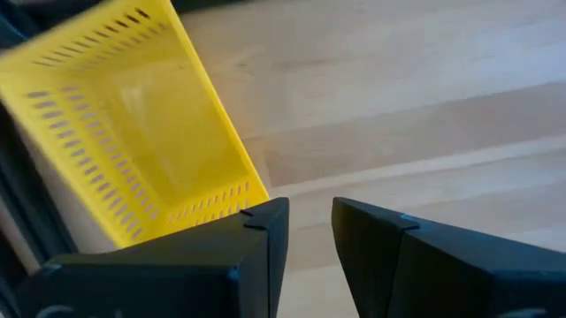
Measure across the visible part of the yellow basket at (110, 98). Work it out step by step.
Real size ≈ 10.6 cm
Edges: (55, 166), (213, 87)
Size in pixels = √((213 − 55)² + (166 − 87)²) = 177 px
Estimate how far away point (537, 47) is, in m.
0.23
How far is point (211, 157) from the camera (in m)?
0.24
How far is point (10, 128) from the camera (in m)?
0.21
